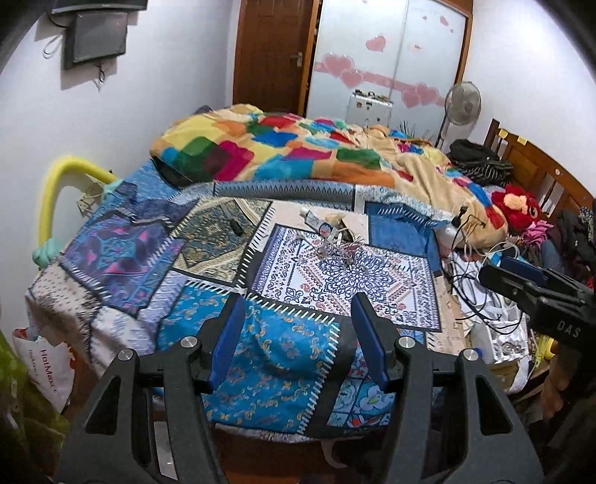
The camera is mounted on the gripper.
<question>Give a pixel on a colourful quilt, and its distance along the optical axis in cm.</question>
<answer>column 298, row 153, 69.3 centimetres</answer>
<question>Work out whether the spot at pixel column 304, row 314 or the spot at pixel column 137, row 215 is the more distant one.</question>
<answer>spot at pixel column 137, row 215</answer>
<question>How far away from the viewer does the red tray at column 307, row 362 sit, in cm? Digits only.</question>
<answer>can't see any red tray</answer>
